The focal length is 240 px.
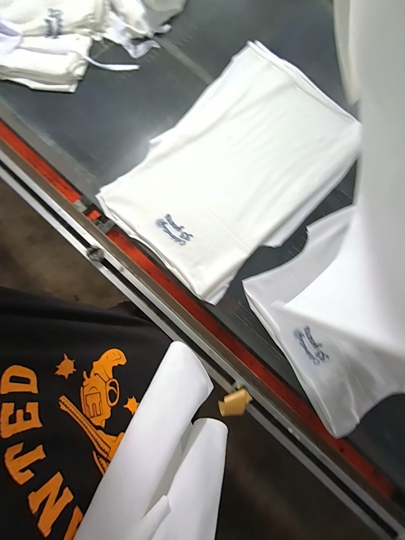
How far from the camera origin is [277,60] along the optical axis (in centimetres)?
83.1

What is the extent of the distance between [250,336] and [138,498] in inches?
20.13

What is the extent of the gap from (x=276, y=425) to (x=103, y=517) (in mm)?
560

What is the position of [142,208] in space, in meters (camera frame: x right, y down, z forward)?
(-0.172, -0.179, 0.706)

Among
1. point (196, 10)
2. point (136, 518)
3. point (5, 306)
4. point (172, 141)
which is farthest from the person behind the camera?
point (196, 10)

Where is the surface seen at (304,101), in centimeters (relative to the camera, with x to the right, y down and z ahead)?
(33.5, -55.1, 79.9)

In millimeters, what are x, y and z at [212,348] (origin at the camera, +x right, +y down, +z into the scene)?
(27, 204, 634)

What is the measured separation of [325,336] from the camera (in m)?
0.66

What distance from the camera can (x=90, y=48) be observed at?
817 millimetres

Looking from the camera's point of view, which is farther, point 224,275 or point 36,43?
point 36,43

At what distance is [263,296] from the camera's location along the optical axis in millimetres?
671

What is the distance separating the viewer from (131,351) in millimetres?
349

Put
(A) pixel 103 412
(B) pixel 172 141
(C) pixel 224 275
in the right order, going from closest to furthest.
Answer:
(A) pixel 103 412 < (C) pixel 224 275 < (B) pixel 172 141

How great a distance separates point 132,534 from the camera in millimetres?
179

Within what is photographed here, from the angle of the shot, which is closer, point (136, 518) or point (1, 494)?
point (1, 494)

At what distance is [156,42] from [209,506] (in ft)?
3.80

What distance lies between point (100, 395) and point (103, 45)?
3.482 feet

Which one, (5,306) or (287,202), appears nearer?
(5,306)

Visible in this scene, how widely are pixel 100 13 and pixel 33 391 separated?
1111mm

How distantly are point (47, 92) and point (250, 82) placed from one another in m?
0.65

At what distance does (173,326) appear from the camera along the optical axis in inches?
26.02

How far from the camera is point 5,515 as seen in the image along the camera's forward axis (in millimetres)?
146

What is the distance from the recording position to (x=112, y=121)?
0.75m
